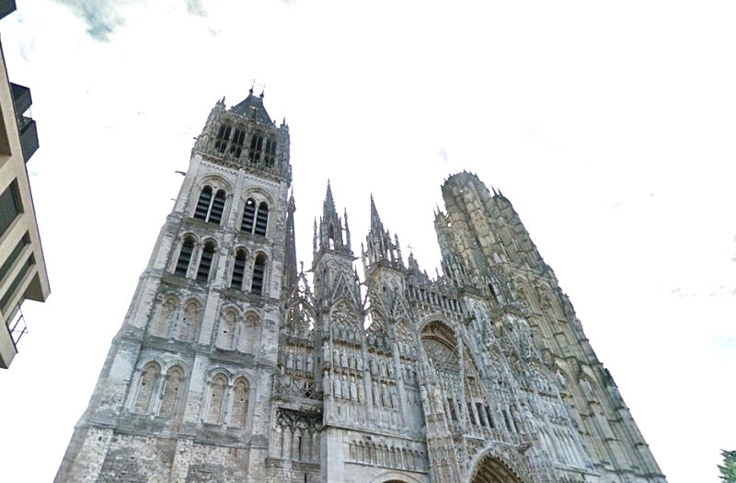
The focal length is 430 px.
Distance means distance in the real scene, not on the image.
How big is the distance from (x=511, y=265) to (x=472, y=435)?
800 inches

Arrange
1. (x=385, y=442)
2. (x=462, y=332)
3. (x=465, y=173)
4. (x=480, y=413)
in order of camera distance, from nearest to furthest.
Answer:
(x=385, y=442) → (x=480, y=413) → (x=462, y=332) → (x=465, y=173)

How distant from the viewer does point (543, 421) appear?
2355cm

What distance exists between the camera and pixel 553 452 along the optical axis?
22.5m

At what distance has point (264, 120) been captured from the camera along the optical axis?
32.1 meters

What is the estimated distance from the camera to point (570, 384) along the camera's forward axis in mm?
30078

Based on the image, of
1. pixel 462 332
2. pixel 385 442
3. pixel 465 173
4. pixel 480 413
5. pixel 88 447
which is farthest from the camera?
pixel 465 173

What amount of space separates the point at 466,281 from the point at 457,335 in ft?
22.6

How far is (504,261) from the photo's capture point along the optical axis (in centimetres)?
3669

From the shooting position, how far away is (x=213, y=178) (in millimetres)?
24984

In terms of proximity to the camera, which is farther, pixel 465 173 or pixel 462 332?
pixel 465 173

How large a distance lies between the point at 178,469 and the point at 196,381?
10.3 ft

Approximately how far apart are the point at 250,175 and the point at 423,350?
1459cm

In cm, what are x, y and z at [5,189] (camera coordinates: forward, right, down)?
(1149, -970, -140)

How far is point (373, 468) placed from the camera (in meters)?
16.8

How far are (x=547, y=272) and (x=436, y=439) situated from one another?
2552cm

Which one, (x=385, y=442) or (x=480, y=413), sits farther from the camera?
(x=480, y=413)

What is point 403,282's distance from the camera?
26.8 meters

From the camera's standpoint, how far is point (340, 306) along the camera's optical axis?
22297 millimetres

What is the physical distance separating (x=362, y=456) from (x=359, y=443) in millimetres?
485

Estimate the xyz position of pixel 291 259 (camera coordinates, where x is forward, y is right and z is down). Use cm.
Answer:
(3278, -585, 140)

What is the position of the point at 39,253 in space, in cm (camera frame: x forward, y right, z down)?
(1496, -1144, 42)

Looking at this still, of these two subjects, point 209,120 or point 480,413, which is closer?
point 480,413
